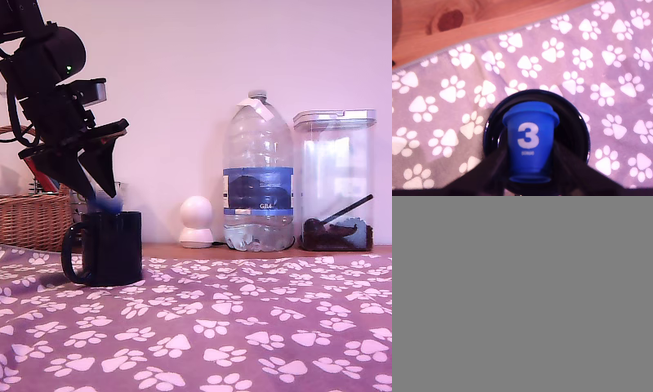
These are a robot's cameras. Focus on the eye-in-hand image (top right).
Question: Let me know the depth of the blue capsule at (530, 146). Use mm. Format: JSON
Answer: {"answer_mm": 111}

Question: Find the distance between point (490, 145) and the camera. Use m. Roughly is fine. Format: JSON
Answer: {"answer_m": 0.16}

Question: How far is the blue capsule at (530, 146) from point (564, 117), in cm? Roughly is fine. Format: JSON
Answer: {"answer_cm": 7}

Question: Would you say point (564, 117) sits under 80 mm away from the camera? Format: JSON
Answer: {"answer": false}

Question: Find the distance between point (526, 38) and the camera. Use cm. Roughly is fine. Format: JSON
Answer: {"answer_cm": 28}

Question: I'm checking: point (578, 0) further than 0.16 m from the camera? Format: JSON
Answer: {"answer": true}

